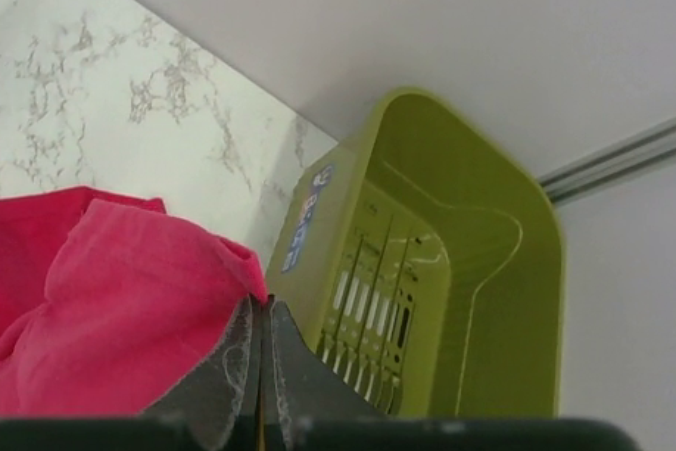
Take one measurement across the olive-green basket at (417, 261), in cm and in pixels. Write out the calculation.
True size ≈ 31.3 cm
Opposite edges: (309, 169), (557, 382)
Size in pixels = √((557 − 309)² + (382 − 169)²) = 327 px
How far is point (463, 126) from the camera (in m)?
0.58
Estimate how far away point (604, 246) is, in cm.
57.1
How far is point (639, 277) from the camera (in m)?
0.52
